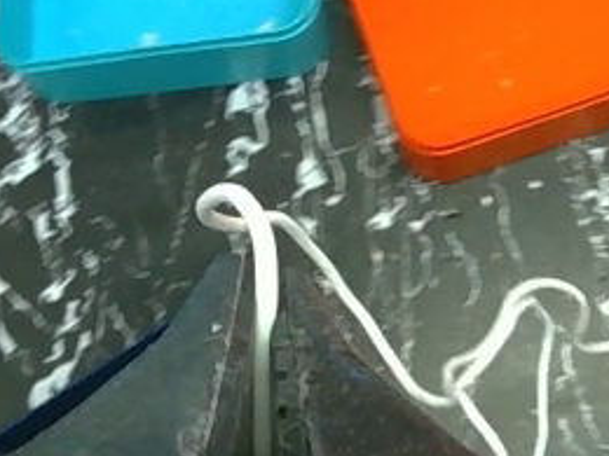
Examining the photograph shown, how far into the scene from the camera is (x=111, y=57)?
1.795ft

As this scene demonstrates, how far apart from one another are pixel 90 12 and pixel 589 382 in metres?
0.358

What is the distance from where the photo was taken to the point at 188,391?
0.092 meters

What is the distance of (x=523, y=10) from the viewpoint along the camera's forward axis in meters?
0.567

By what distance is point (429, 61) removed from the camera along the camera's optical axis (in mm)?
569

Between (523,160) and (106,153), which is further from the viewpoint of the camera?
(106,153)

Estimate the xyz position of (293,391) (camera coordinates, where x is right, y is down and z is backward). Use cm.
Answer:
(-0.1, 1.5, -9.4)

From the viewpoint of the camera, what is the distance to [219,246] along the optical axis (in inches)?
22.35

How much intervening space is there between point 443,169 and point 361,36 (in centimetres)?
8.5

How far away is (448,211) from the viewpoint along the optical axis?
55.1 centimetres

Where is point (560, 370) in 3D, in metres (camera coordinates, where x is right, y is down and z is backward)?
(0.130, 0.071, -0.523)

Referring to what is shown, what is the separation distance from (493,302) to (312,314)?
0.433 m

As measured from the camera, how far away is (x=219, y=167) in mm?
578

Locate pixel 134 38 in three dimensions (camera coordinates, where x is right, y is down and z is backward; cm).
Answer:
(-10.3, -11.5, -60.4)

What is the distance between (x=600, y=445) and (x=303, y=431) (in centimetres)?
46.1

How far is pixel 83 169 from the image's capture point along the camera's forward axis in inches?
23.31

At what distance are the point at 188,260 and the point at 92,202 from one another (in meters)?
0.069

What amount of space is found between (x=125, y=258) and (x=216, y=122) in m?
0.093

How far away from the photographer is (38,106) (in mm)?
606
